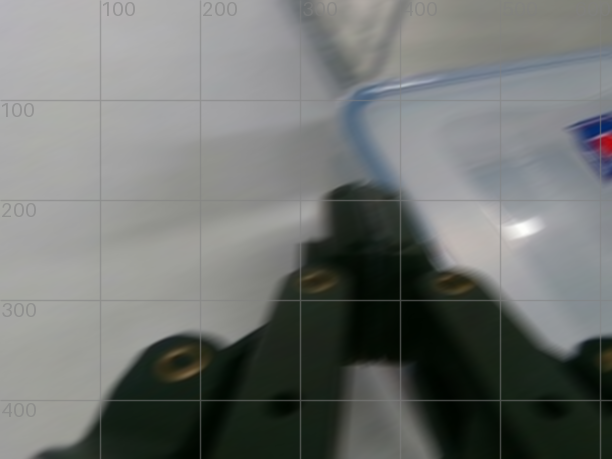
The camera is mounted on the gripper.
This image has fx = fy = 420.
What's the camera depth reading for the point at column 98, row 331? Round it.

That's 14 cm.

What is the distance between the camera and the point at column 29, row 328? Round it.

The depth is 13 cm.

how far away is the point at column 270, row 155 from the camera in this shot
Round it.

19 cm or so.

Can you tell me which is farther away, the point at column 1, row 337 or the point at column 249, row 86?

The point at column 249, row 86 is the farther one.

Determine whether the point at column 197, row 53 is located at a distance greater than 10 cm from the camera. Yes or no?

yes

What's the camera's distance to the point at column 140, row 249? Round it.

Somewhere near 15 cm.

